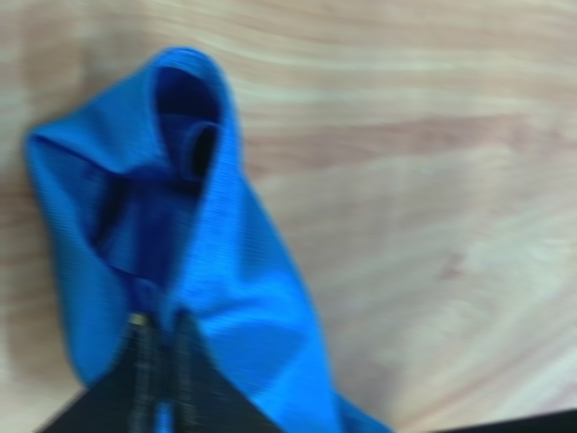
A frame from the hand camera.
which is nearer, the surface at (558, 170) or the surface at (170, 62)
The surface at (170, 62)
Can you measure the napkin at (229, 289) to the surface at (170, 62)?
~2 inches
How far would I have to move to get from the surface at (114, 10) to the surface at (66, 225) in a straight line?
~2 inches
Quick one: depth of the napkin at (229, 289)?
~6 inches
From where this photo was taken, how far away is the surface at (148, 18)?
~7 inches
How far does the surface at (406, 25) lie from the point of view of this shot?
~10 inches
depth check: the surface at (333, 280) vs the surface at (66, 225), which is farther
The surface at (333, 280)
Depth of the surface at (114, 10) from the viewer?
~6 inches
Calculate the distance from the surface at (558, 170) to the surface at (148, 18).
~12 inches
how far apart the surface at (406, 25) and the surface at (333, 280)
~4 inches
